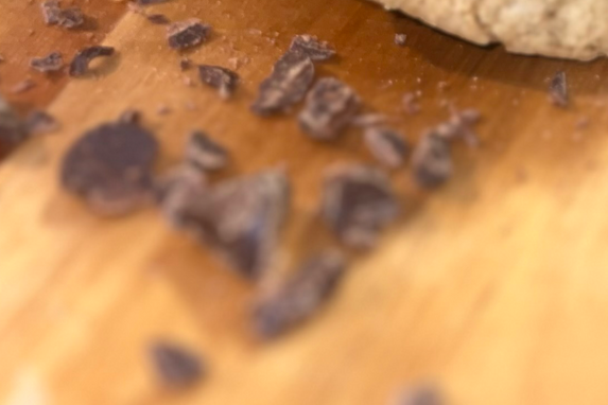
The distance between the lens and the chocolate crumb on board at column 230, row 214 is 21 cm.
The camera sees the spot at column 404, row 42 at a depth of 24 cm.
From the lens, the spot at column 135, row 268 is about 21 cm away.
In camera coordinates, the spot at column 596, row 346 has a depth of 20 cm.
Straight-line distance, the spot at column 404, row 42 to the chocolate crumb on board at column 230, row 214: 3 cm.
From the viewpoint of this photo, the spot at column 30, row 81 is 23 cm away.
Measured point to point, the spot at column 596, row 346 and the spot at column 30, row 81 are 7 cm apart.
